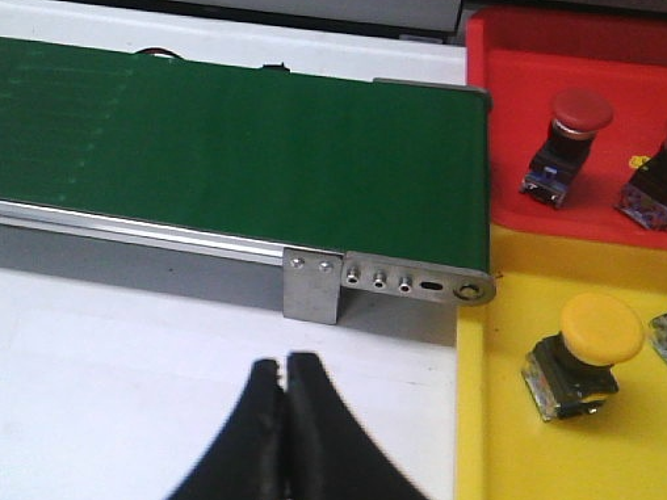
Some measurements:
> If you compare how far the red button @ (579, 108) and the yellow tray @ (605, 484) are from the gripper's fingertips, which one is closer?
the yellow tray
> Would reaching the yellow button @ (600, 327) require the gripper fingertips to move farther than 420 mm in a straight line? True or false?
false
